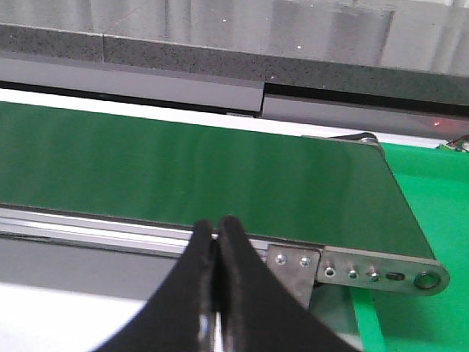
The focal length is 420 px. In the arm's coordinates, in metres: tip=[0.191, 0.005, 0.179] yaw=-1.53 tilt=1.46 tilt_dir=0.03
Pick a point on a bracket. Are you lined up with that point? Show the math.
Bracket: at (371, 270)
Where the gripper would land if lowered straight down: below the image
Error right in the image: about 0.102 m
Error up in the image: about 0.114 m
Image right, in the arm's axes = (cos(yaw), sin(yaw)) = (cos(-1.53), sin(-1.53)) = (0.041, -0.999)
Image up, in the arm's axes = (-sin(yaw), cos(yaw)) = (0.999, 0.041)
Move = error right * image right + error up * image up = 0.102 * (0.041, -0.999) + 0.114 * (0.999, 0.041) = (0.118, -0.097) m
Target = tip + move = (0.191, 0.005) + (0.118, -0.097) = (0.309, -0.092) m
Distance to move = sqrt(0.118^2 + (-0.097)^2) = 0.153 m
Lined up (within 0.02 m)? 0.153 >= 0.02, so no
